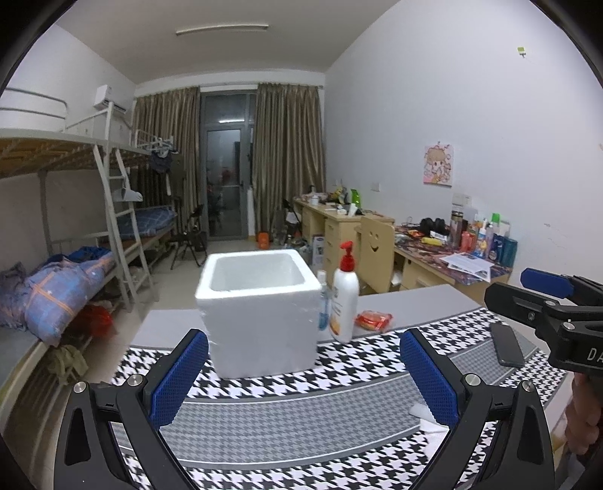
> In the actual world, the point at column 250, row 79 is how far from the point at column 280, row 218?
It comes to 2.49 meters.
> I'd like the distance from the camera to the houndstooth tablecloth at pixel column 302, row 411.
I'd estimate 0.29 meters.
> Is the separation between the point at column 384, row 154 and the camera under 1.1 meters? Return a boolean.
false
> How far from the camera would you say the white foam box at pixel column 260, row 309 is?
Depth: 0.30 meters.
